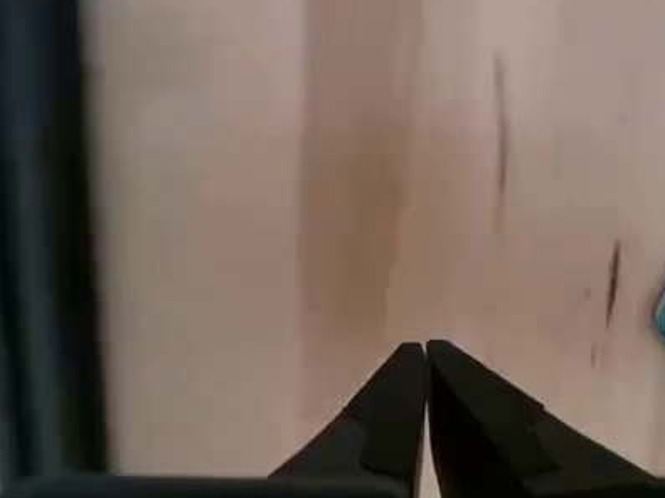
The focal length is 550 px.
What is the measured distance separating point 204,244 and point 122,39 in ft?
0.166

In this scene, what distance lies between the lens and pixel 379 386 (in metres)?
0.082

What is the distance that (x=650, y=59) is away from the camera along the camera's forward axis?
4.48 inches

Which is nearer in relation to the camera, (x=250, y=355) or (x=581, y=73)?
(x=581, y=73)

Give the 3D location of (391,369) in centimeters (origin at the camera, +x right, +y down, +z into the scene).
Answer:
(1.0, 2.0, 8.9)

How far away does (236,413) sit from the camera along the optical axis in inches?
5.57

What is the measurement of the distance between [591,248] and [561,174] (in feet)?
0.061

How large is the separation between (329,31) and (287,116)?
0.021 meters

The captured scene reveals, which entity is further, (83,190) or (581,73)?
(83,190)

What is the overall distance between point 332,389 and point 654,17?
11.2 cm

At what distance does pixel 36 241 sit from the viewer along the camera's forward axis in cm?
13.2

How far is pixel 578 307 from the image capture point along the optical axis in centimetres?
12.3

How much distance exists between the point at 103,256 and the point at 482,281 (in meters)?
0.093

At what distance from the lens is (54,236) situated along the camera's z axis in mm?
133

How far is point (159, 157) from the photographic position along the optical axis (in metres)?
0.135

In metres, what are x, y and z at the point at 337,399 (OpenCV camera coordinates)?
(0.001, 0.038, 0.137)

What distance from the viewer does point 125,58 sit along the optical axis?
13.3 centimetres

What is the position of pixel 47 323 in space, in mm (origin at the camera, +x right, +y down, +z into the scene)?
(-67, 18, 135)

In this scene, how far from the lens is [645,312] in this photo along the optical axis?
0.121 meters

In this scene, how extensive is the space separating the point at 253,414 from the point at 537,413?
0.088 m
